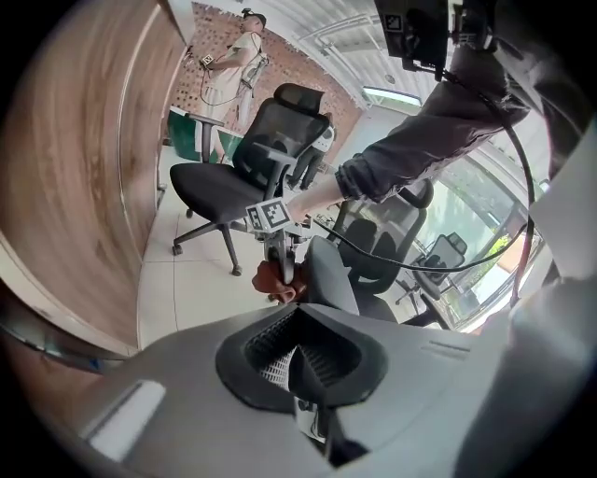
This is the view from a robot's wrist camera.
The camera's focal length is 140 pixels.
Query: Looking at this photo, is the surface at (x=347, y=115) or the cloth at (x=275, y=279) farther from where the picture was taken?
Result: The surface at (x=347, y=115).
Query: how much further is the surface at (x=196, y=227) than the surface at (x=379, y=213) from the cam
Result: About 13 in.
Query: distance from camera to the surface at (x=294, y=112)?
Result: About 27 in.
Query: Depth to the surface at (x=382, y=134), please.
Result: About 98 in.
